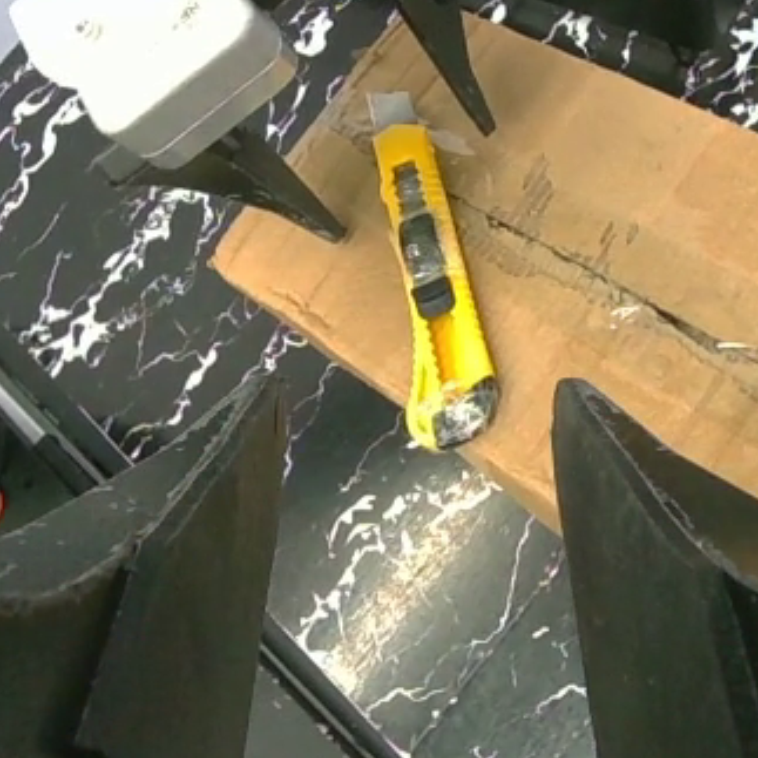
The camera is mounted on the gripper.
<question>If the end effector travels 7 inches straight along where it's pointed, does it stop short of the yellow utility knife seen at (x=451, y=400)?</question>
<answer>no</answer>
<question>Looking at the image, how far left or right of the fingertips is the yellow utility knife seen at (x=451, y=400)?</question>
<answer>The lateral shift required before the jaws line up with the yellow utility knife seen at (x=451, y=400) is 1.0 centimeters right.</answer>
